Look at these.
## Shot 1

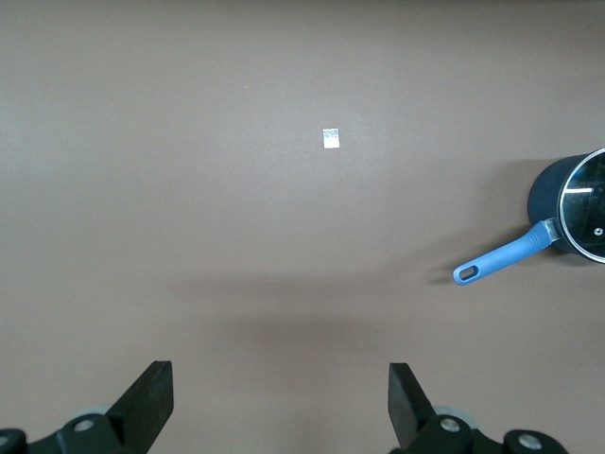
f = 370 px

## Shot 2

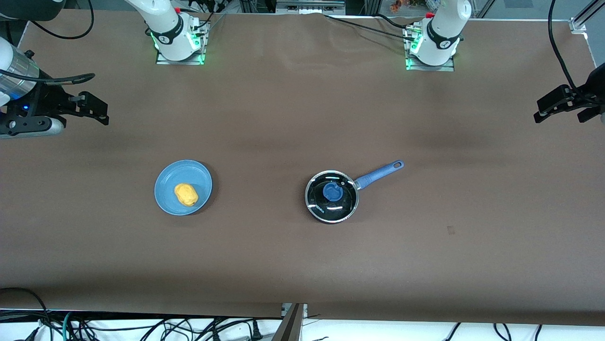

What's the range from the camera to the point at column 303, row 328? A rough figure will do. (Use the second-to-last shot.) The z-distance from the camera to the point at column 303, row 328 is 62 centimetres.
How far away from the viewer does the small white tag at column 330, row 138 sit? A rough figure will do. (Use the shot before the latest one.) The distance from the camera to the small white tag at column 330, row 138 is 59 centimetres.
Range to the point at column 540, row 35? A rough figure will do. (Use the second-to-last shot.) Along the camera's viewing axis, the point at column 540, row 35 is 58 centimetres out.
